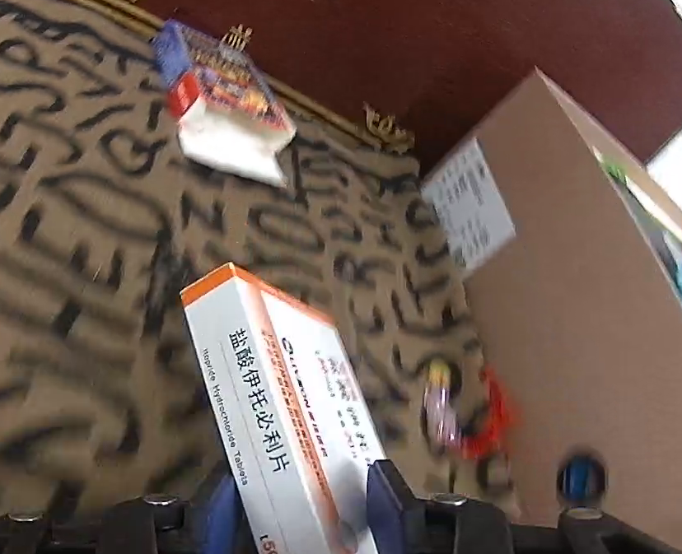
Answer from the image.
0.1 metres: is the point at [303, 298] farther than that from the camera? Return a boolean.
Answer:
True
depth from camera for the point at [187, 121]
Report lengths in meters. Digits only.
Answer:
0.284
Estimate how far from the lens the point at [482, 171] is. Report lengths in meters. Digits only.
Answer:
0.350
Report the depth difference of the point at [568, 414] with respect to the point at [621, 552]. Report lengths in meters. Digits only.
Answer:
0.173
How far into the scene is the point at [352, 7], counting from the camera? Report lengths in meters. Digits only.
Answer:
0.356
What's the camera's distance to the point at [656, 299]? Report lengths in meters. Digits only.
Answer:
0.235
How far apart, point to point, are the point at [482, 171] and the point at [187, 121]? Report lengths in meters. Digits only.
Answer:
0.170
